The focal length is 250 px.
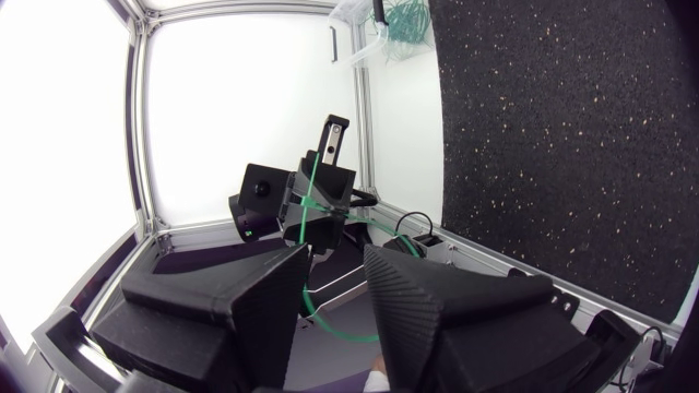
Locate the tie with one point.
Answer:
[309,191]

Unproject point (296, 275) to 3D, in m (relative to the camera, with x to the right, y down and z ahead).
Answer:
(-0.015, 0.033, 0.084)

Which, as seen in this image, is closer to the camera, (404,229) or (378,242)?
(404,229)

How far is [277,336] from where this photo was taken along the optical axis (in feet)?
0.21

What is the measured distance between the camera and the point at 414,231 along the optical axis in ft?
2.05

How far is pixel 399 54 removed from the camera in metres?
0.56

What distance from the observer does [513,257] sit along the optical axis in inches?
14.39

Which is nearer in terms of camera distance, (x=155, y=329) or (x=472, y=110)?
(x=155, y=329)

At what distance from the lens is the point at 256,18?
658 millimetres

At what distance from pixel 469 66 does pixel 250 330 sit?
0.53 metres

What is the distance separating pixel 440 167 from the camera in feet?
1.82

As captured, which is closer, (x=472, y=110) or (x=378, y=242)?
(x=472, y=110)

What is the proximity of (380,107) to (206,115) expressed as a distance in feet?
1.80

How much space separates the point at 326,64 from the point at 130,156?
2.307 feet

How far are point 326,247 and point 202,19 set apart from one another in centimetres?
83.3

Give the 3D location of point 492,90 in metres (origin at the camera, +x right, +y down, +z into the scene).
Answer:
(0.280, -0.173, 0.369)

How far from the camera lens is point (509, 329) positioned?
33mm

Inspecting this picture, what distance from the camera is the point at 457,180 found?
496mm
